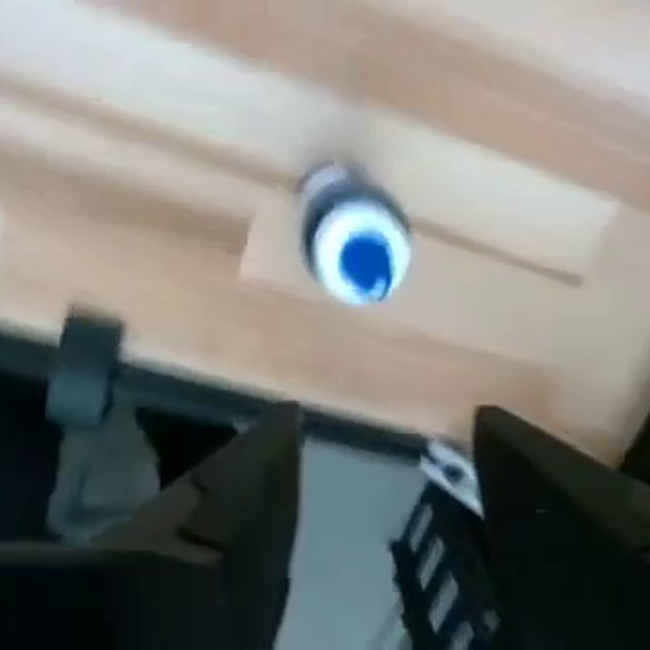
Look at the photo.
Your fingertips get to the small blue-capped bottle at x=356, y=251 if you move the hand 5mm left, 16mm up and 73mm forward.
